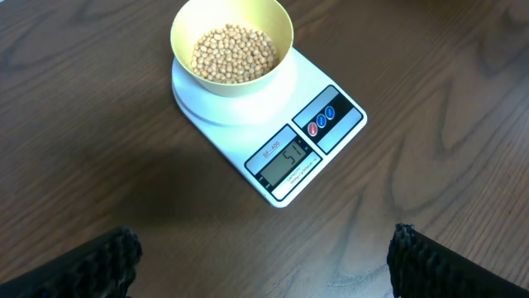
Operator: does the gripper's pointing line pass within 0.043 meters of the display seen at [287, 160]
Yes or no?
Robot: no
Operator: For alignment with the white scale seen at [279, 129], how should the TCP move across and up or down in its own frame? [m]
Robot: 0.015 to the right / 0.037 down
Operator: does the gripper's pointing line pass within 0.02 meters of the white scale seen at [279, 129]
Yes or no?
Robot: no
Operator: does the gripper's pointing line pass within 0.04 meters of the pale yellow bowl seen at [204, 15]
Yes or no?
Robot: no
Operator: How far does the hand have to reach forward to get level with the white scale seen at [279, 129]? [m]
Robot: 0.202
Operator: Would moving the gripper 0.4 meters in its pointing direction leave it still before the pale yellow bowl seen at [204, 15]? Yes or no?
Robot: no
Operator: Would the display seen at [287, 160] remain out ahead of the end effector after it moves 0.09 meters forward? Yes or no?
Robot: yes
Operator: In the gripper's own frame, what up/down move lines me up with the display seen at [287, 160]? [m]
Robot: 0.064 down
